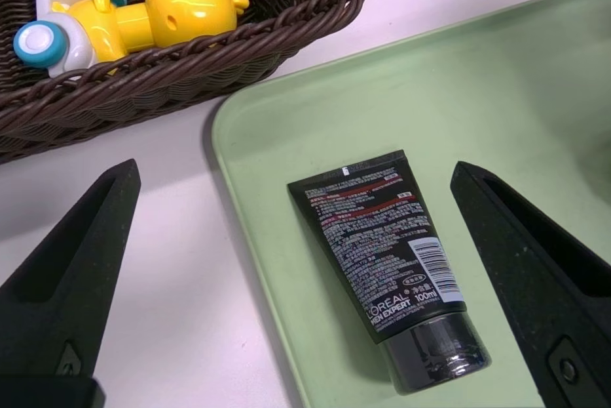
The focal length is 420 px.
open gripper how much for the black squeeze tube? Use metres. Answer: 0.054 m.
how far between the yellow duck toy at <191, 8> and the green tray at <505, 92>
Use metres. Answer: 0.216 m.
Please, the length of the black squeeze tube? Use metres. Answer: 0.130 m.
